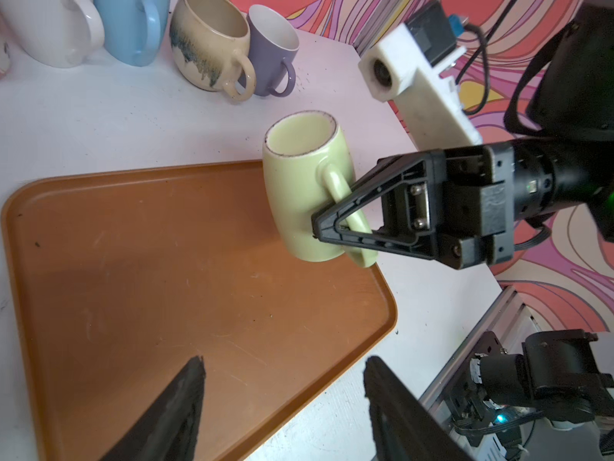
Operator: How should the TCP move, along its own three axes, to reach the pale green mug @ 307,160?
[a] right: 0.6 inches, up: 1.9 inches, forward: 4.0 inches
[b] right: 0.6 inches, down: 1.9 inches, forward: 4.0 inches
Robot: a
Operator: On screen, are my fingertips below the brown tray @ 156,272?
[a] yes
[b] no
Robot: a
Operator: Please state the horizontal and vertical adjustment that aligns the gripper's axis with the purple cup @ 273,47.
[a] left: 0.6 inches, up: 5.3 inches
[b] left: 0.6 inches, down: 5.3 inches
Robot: a
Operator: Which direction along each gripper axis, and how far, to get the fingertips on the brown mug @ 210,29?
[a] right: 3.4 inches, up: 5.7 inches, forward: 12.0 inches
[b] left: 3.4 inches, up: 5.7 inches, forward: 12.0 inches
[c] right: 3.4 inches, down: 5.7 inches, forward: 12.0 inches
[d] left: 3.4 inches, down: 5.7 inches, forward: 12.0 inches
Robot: b
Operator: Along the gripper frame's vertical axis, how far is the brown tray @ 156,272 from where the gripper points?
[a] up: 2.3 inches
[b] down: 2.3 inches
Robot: b
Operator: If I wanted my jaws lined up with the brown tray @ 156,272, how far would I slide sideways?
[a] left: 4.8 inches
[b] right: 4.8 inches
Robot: a
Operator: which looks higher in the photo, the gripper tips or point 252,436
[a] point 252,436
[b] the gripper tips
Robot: b
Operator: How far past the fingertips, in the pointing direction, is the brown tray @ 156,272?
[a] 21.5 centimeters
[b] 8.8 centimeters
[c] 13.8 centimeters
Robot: c
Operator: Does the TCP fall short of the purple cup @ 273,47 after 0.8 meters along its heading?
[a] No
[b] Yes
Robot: a
